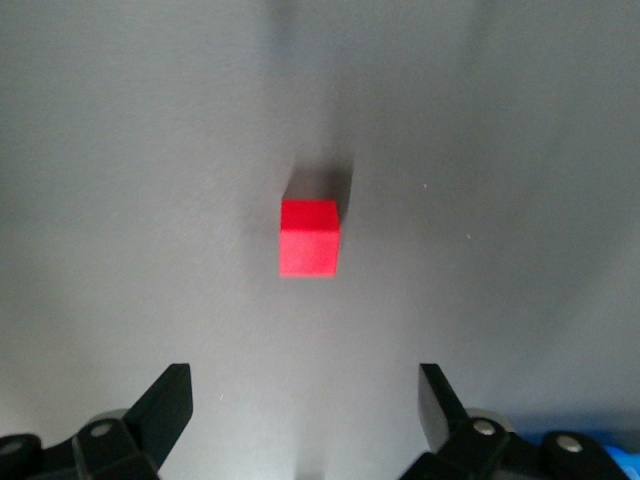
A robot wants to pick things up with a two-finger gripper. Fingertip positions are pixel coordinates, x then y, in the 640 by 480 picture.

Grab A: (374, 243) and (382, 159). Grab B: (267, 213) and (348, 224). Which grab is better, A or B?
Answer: B

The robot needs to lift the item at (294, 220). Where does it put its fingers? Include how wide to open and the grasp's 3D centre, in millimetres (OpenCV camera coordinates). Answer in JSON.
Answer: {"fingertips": [[264, 227], [350, 229]], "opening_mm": 58, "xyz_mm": [-10, -9, 261]}

